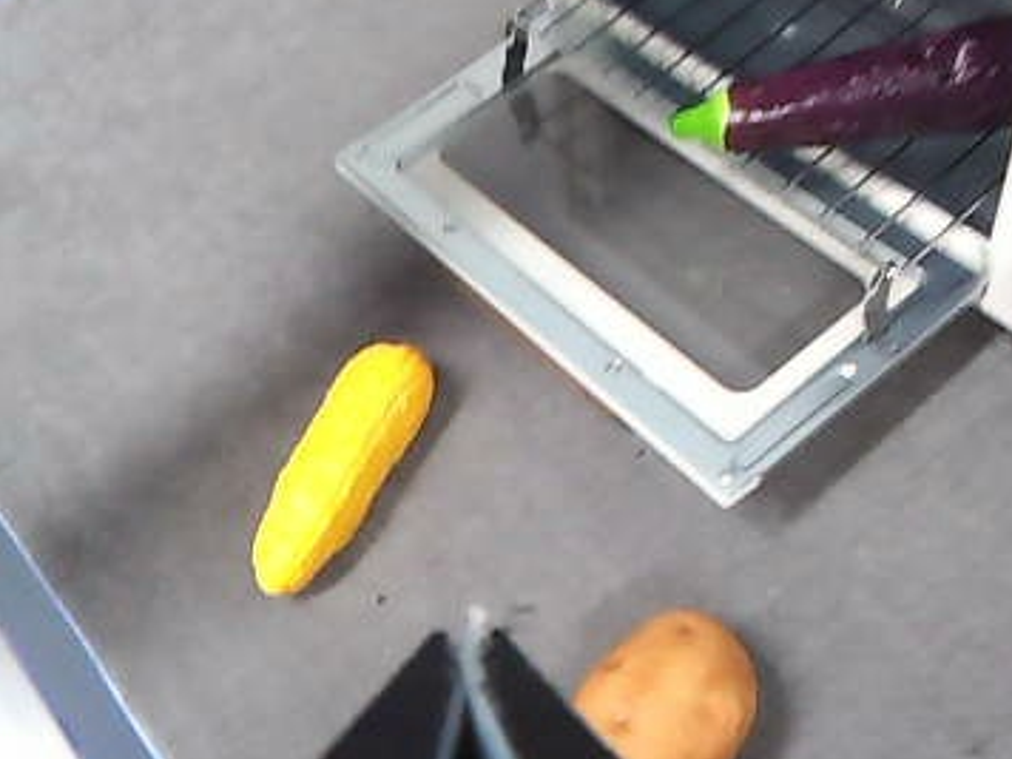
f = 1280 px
To place the eggplant at the brown potato, the robot would have to move it horizontally to the left in the image.
In this photo, the way the yellow vegetable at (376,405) must go, left or right, to reach the brown potato is right.
Toward the brown potato, the yellow vegetable must move in the image in this vertical direction: down.
Vertical direction in the photo, the eggplant to the yellow vegetable: down.
